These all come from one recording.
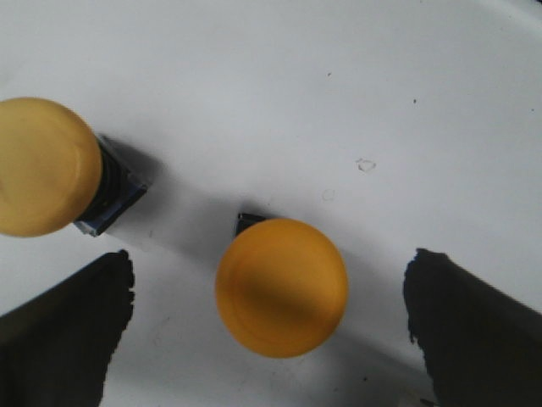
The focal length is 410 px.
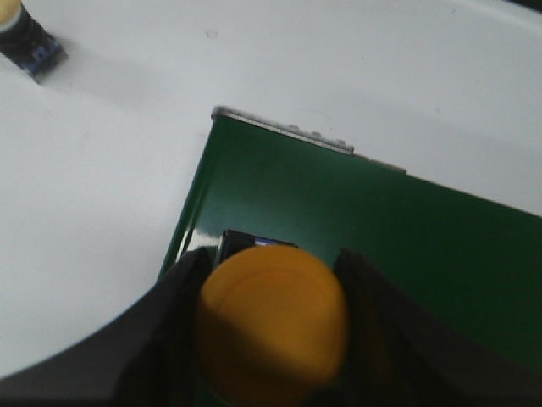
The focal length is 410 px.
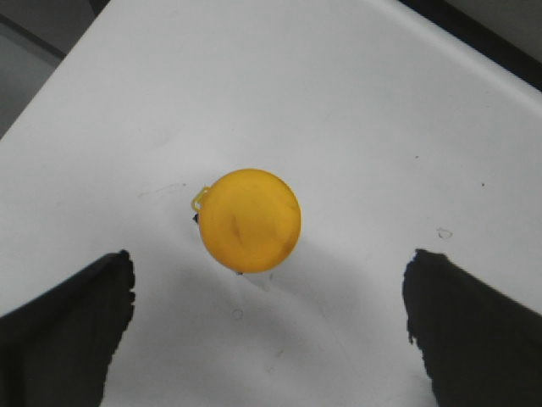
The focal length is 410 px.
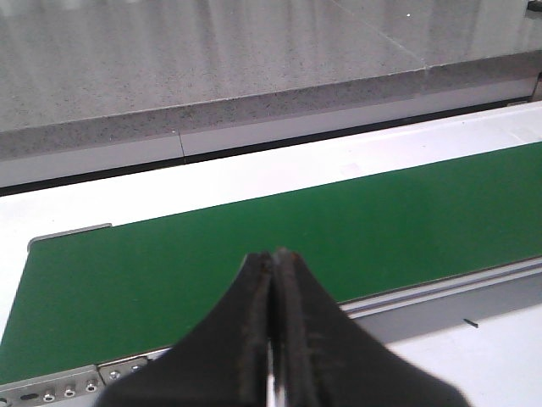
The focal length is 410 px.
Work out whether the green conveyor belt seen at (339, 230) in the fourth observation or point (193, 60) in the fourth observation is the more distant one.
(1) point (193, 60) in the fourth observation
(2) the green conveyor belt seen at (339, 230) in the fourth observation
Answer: 1
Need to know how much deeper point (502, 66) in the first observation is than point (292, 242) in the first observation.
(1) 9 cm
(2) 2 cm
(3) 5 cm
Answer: 1
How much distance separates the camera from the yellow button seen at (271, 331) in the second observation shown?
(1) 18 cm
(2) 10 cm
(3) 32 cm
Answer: 2
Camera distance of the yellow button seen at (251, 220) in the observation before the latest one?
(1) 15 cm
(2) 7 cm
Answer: 1
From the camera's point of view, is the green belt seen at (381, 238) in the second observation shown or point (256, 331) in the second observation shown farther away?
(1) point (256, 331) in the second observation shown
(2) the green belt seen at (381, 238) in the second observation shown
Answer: 2
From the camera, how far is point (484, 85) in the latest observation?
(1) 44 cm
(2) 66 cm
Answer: 2
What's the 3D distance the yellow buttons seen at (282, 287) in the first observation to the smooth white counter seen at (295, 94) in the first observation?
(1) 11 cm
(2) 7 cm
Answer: 1
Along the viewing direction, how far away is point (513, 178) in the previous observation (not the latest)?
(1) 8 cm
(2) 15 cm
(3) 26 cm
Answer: 3
